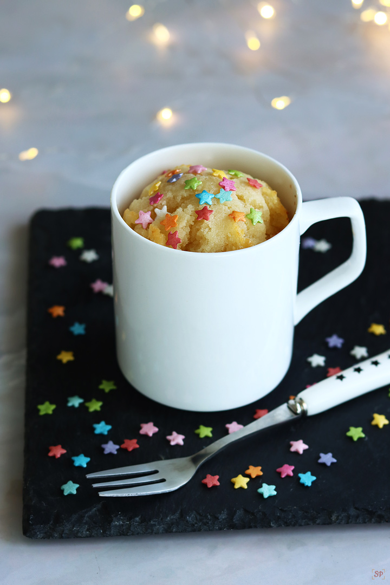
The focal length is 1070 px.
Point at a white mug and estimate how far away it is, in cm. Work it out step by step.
Position in the image: (216, 292)
Edge pixels: (155, 400), (284, 168)
Size in pixels = √((284 − 155)² + (400 − 168)²) = 265 px
Physical size ≈ 11.0 cm
Distance from the camera = focal length × physical size / size in pixels = 1070 × 11.0 / 265 = 44.4 cm
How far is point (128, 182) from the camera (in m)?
0.46
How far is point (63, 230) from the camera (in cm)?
56.8
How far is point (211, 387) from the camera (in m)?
0.45
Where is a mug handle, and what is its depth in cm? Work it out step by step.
Position in the image: (346, 266)
Edge pixels: (296, 323), (344, 197)
Size in pixels = √((344 − 296)² + (323 − 197)²) = 135 px
Physical size ≈ 5.8 cm
Distance from the camera = focal length × physical size / size in pixels = 1070 × 5.8 / 135 = 46.0 cm
